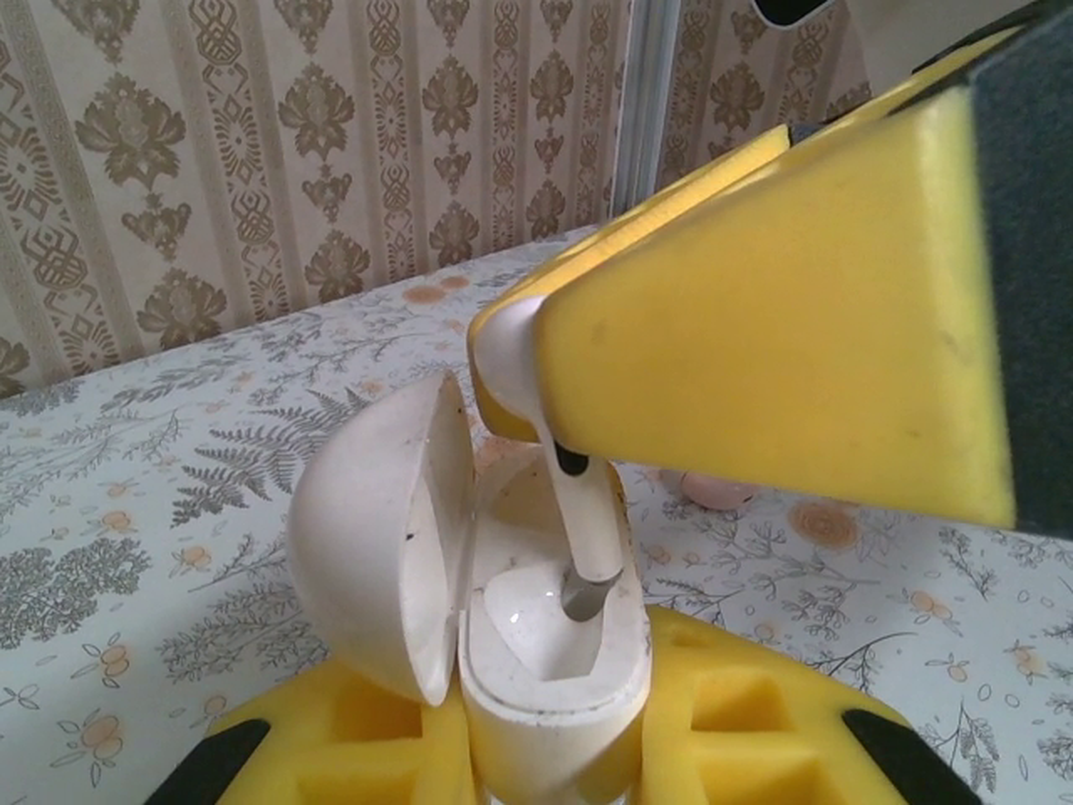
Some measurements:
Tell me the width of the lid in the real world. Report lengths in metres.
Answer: Roughly 0.021m
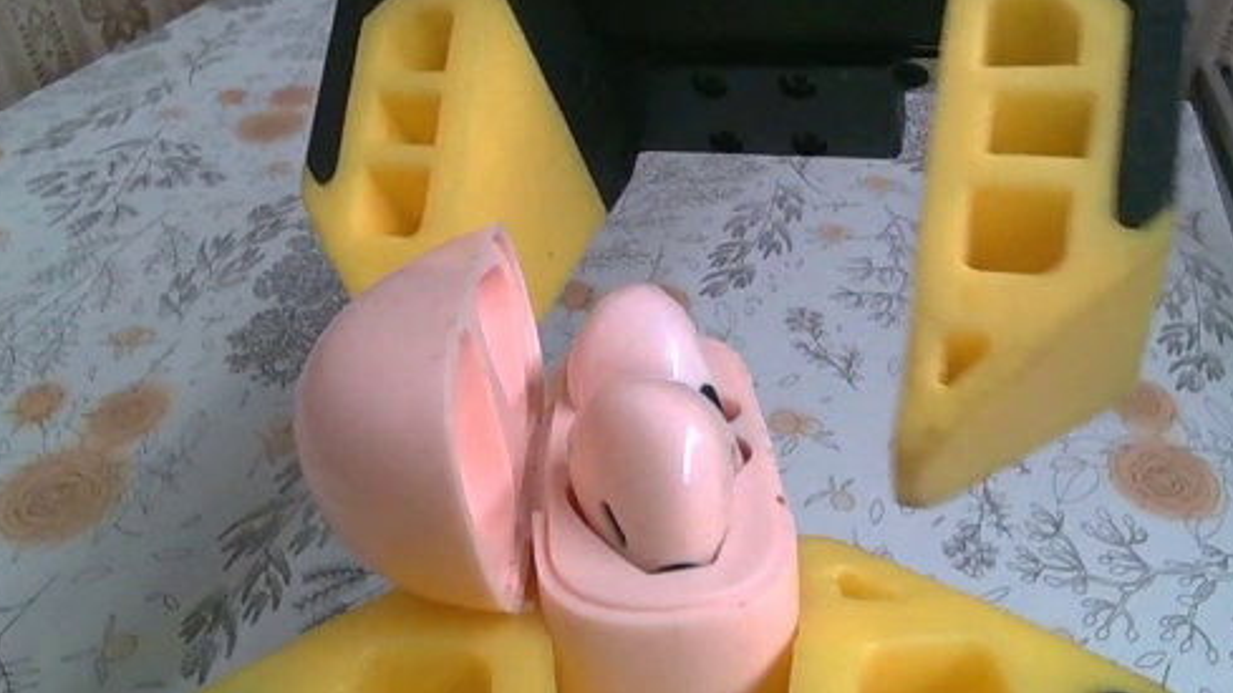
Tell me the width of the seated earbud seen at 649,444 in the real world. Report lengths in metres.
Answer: Roughly 0.012m
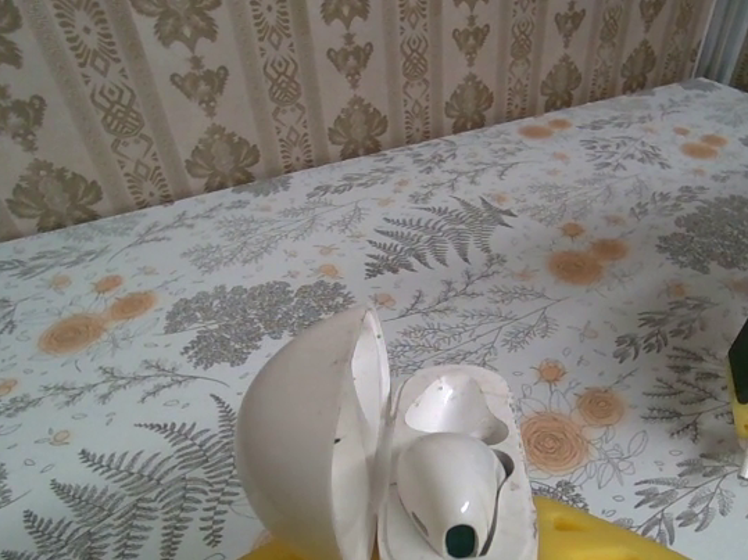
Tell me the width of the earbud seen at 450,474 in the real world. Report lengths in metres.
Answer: Roughly 0.012m
